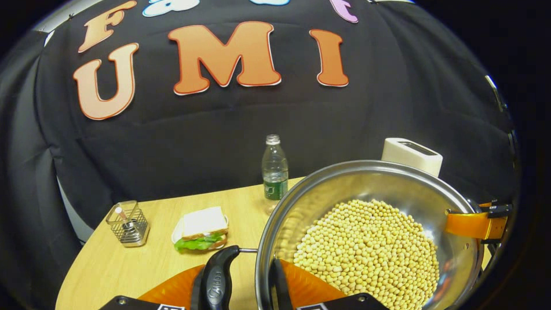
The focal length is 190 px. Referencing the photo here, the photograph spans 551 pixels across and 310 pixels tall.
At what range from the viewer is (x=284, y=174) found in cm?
43.9

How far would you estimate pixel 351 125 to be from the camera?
75.3 centimetres

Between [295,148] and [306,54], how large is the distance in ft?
1.334

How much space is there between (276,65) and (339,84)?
10.66 inches

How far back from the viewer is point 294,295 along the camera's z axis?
2.79 inches

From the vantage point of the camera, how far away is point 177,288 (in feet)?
0.222

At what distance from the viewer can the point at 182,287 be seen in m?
0.070

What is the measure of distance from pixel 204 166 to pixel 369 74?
0.828 m

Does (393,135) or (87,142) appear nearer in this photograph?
(87,142)

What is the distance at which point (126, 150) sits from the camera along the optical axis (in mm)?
515

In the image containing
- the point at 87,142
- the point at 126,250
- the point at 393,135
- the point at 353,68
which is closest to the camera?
the point at 126,250

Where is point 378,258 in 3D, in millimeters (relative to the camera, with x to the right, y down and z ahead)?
(116, 115, 143)

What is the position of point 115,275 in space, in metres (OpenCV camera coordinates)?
(-0.321, 0.283, 0.191)

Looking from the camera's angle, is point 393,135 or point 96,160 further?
point 393,135

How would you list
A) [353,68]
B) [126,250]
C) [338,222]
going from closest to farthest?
[338,222]
[126,250]
[353,68]

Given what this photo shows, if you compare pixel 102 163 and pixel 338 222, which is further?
pixel 102 163

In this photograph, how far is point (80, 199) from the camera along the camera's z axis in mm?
411

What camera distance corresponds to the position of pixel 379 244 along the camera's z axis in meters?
0.159

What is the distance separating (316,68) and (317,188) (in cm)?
60.8

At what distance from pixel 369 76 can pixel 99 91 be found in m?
1.075

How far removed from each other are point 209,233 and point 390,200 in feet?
1.117

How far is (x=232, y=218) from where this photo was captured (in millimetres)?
436

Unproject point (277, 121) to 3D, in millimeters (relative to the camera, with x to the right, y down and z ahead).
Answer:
(9, -134, 644)
